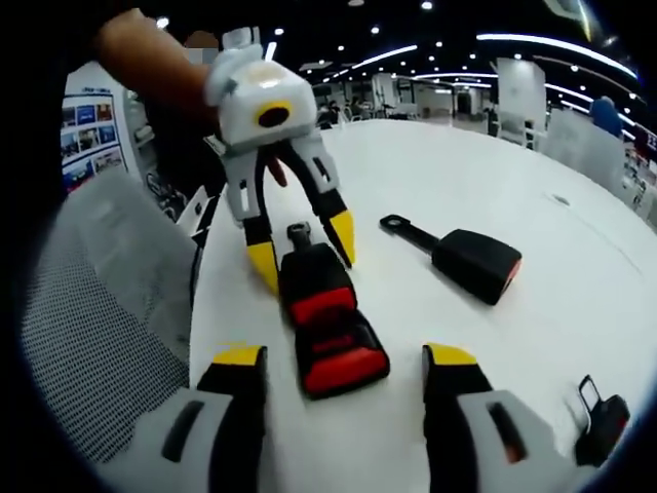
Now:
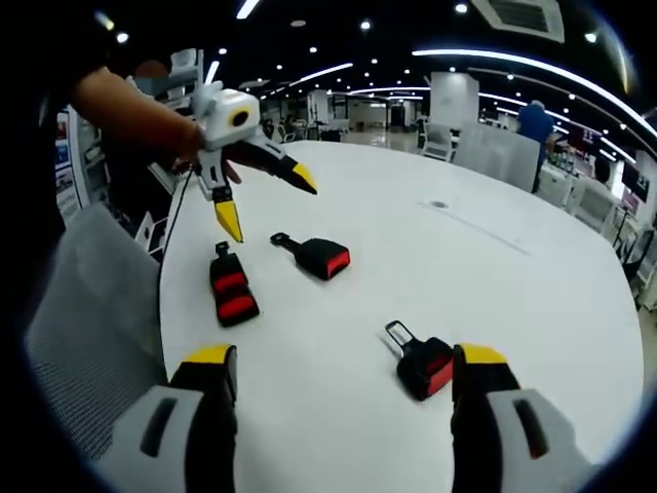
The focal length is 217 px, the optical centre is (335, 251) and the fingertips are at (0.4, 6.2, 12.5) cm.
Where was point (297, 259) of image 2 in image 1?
[434, 261]
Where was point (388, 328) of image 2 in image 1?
[581, 388]
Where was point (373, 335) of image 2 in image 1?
[558, 396]
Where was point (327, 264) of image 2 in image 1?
[505, 279]
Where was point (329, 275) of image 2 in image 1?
[498, 296]
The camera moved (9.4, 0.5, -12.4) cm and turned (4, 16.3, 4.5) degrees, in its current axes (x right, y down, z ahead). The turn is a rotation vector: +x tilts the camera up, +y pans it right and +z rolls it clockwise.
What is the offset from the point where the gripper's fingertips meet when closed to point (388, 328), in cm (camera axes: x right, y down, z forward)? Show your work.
Match in image 1: (581, 388)
Lens distortion: too large to triangulate
Depth ~ 21.0 cm
Right of the camera ~ 5.4 cm
Down from the camera ~ 7.9 cm
From the fingertips = (right, down, depth) - fingertips = (5.4, 7.9, 21.0) - (0.4, 6.2, 12.5) = (5.0, 1.7, 8.5) cm
Is that point where the fingertips would close? no
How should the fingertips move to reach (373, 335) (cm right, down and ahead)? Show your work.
Match in image 1: (558, 396)
Lens distortion: too large to triangulate
Depth ~ 21.4 cm
Right of the camera ~ 3.9 cm
Down from the camera ~ 8.8 cm
From the fingertips = (right, down, depth) - fingertips = (3.9, 8.8, 21.4) - (0.4, 6.2, 12.5) = (3.5, 2.6, 8.9) cm
Is that point where the fingertips would close? no
